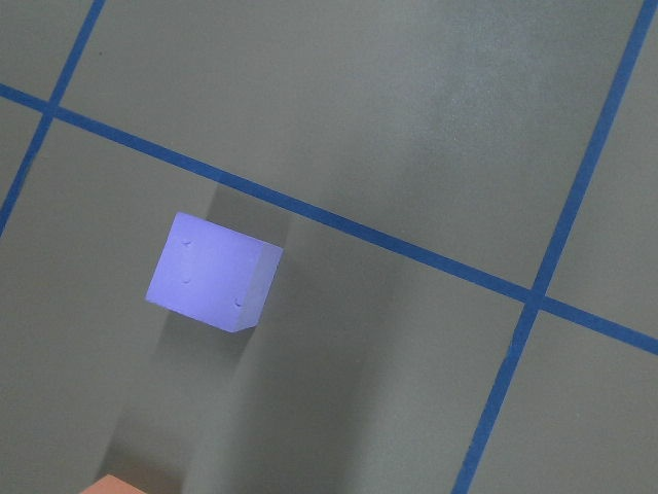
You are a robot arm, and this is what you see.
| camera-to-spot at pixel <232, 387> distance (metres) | 0.351 |
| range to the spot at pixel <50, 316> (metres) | 0.371 |
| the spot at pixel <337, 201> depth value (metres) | 0.354 |
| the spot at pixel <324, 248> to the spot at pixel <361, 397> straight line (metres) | 0.111 |
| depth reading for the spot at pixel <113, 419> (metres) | 0.359 |
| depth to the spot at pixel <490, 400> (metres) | 0.331 |
